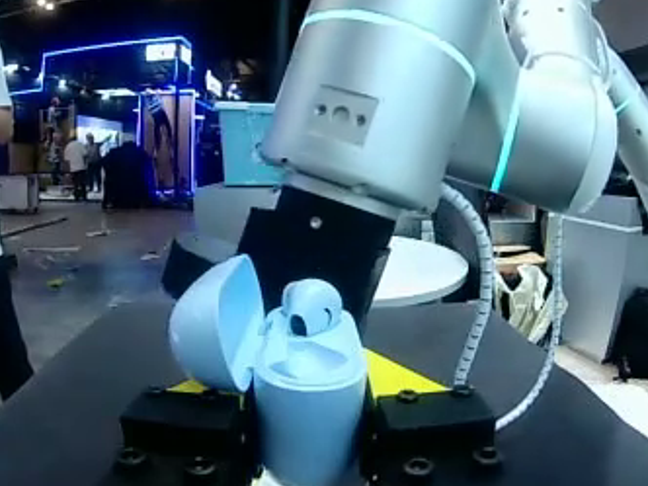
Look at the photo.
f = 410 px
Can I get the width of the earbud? Roughly 14 mm.
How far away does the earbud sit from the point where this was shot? Roughly 98 mm.
